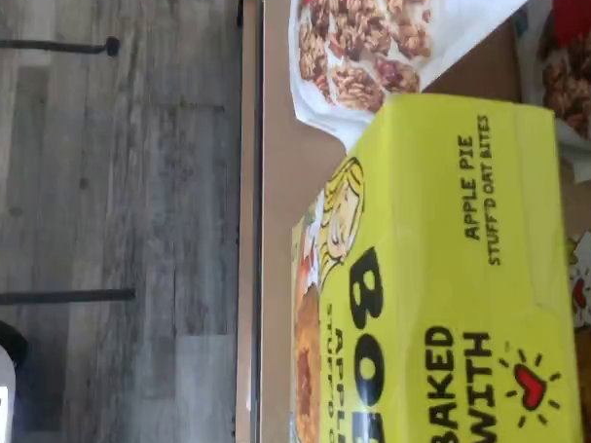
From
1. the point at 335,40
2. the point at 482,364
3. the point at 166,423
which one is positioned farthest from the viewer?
the point at 166,423

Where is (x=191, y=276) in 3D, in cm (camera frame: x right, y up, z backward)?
(-17.9, -9.6, -101.0)

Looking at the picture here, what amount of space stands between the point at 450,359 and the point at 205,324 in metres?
0.883

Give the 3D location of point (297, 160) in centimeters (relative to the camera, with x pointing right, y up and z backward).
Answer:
(0.1, 3.3, -31.4)

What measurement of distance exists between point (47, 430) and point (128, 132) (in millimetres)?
514

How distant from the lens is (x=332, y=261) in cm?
20.2

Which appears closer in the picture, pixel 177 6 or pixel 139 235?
pixel 139 235

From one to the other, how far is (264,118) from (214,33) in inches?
35.15

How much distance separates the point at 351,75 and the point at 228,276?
2.585 ft

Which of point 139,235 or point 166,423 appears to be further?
point 139,235

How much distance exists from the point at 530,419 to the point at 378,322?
4.2 centimetres

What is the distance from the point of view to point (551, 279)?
0.150m

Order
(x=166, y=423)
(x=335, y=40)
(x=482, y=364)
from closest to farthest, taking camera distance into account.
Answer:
(x=482, y=364) < (x=335, y=40) < (x=166, y=423)

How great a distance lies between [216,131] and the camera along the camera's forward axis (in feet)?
3.579

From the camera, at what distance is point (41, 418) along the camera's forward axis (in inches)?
36.24

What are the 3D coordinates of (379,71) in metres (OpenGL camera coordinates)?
(0.035, 0.063, -0.246)

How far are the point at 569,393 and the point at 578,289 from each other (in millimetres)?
116

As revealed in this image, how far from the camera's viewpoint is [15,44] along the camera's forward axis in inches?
43.17

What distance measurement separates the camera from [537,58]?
0.316m

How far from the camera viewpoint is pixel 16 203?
1.010 m

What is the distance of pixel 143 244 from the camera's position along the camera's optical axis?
101.5 centimetres

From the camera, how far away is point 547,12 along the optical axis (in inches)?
12.16

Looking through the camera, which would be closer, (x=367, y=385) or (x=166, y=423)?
(x=367, y=385)
